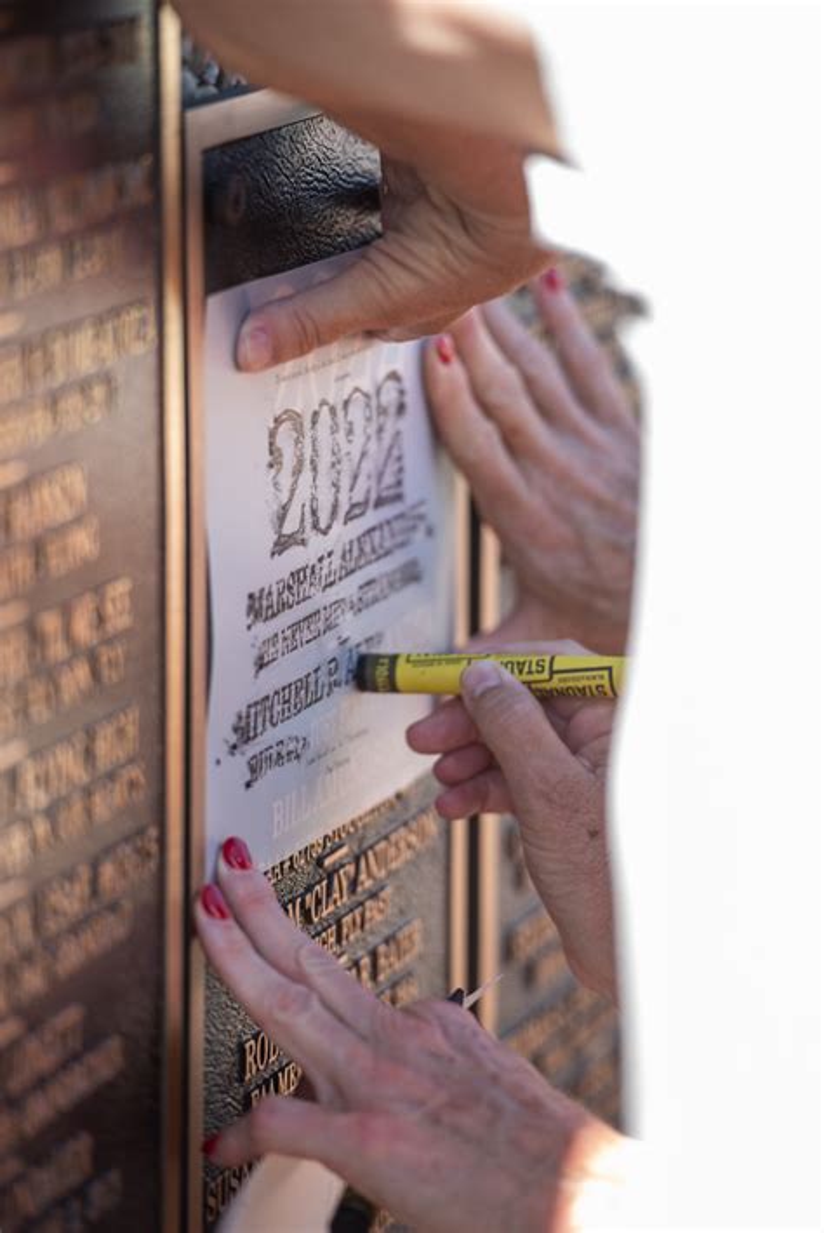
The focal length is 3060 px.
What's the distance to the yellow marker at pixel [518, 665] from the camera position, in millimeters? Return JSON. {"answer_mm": 1204}
